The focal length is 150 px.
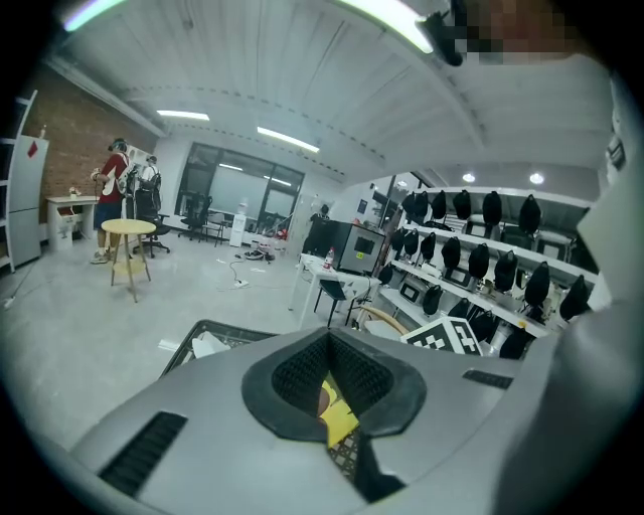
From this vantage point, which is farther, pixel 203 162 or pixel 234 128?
pixel 203 162

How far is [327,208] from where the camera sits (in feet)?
13.491

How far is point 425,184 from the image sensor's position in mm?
6139

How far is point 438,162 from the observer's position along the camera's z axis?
79.92 inches

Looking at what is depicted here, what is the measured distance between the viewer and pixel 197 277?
1.783 meters

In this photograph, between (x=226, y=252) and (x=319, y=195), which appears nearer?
(x=226, y=252)

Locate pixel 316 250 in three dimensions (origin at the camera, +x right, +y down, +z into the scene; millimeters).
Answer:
(-104, -60, 1865)

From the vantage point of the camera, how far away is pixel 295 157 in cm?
386.2

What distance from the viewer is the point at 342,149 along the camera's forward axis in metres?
2.875

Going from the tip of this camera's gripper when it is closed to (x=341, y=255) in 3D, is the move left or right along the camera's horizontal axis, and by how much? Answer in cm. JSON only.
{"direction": "right", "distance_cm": 14.9}

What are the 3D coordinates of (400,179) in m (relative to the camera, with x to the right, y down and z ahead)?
(3.120, -3.138, 5.465)

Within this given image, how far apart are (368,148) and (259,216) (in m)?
3.337

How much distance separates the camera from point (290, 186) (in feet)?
13.834

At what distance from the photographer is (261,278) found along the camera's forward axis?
2.459m

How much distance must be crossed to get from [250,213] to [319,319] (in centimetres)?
364.0

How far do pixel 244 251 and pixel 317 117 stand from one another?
10.562 feet

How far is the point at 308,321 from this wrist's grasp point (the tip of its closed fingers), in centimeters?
181.2

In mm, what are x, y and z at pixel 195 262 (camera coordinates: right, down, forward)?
(-2222, 107, 2151)

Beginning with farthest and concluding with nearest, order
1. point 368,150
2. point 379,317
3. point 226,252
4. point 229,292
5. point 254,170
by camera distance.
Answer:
1. point 254,170
2. point 226,252
3. point 368,150
4. point 229,292
5. point 379,317

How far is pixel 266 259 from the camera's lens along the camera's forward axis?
134.34 inches

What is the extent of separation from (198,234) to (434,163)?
216.79 inches

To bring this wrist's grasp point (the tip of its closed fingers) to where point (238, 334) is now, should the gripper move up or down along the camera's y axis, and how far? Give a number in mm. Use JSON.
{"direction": "down", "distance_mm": 258}

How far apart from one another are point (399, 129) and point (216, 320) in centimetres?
337.1

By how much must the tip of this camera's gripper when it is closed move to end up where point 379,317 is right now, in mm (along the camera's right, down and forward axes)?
(389, 392, 907)

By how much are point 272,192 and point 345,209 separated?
7.620 feet

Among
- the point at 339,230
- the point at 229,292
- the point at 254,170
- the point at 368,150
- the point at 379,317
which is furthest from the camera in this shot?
the point at 254,170

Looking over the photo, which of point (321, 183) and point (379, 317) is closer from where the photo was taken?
point (379, 317)
